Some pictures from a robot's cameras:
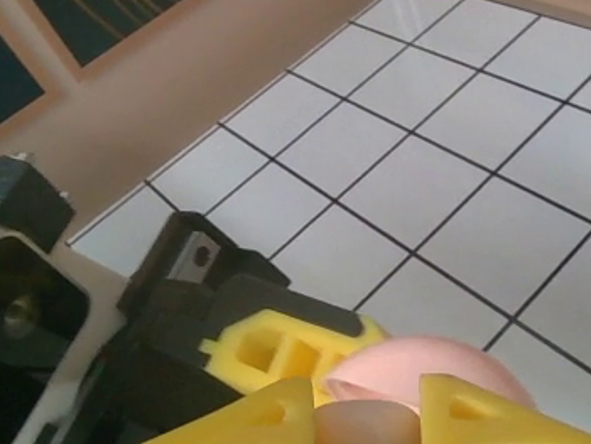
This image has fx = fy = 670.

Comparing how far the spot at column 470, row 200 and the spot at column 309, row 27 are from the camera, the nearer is the spot at column 470, row 200.
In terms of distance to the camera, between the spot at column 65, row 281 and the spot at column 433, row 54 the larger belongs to the spot at column 433, row 54.
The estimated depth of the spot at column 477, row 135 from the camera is 58.3 centimetres.
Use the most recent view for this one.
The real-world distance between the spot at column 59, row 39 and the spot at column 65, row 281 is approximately 58.3 centimetres.
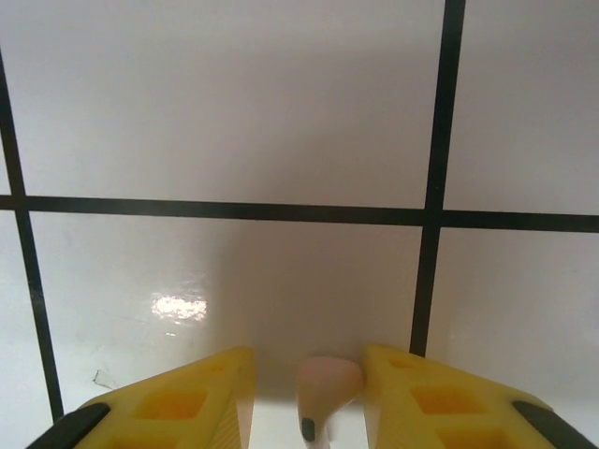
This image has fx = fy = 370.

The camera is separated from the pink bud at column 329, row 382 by 9.0 centimetres.
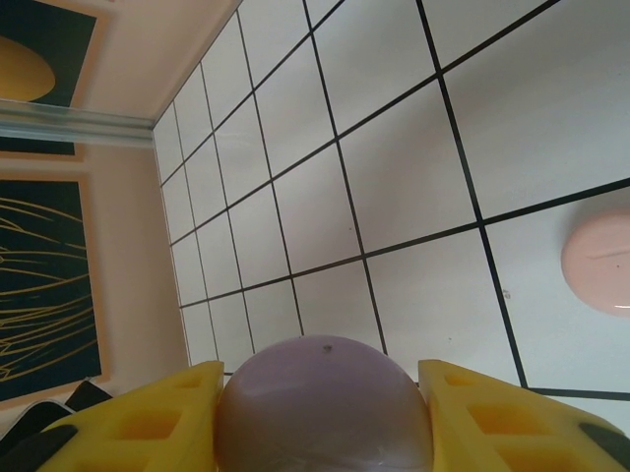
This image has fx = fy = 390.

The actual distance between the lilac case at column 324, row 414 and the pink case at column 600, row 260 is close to 16.4 centimetres.
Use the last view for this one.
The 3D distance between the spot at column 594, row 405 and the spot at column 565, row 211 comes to 10.0 centimetres.
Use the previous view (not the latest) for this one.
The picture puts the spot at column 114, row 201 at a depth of 8.8 centimetres.
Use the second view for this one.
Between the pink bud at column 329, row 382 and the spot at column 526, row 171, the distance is 6.5 centimetres.
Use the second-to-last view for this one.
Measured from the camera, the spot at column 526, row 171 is 7.8 centimetres away.
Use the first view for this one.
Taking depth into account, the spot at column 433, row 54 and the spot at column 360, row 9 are 15.7 centimetres apart.
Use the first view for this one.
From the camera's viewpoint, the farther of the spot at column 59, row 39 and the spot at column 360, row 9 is the spot at column 360, row 9.
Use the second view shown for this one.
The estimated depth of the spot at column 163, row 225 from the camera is 8.9 centimetres.
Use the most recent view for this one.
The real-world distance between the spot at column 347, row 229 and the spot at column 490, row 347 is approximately 13.8 centimetres.
